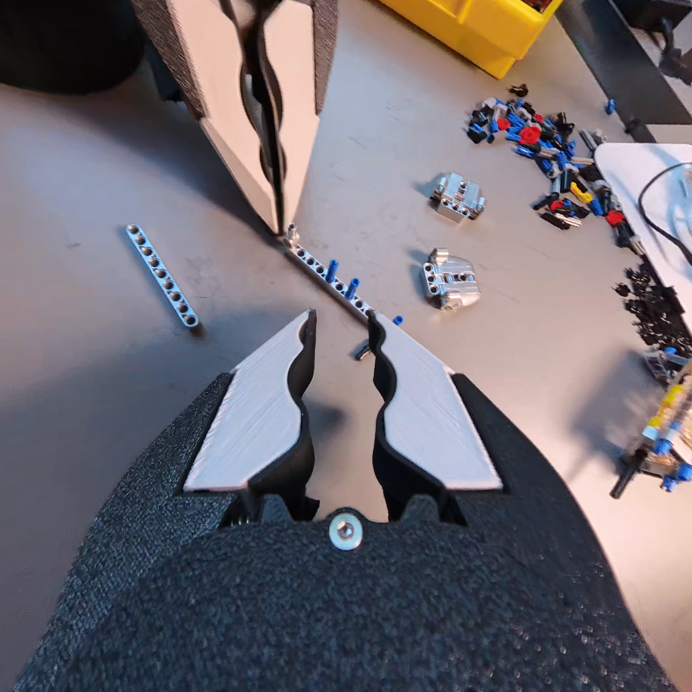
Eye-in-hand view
(1) How far does the camera sit from point [450, 335]? Answer in cm.
Solution: Approximately 19.1 centimetres
(2) What depth does the camera see point [185, 324] at? Answer in cm.
Solution: Approximately 15.4 centimetres
(3) How far is point [242, 368] from where the picture was taken? Answer in cm.
Solution: Approximately 9.8 centimetres
(4) What's the camera's distance to point [504, 140]? Answer in cm.
Solution: Approximately 26.1 centimetres
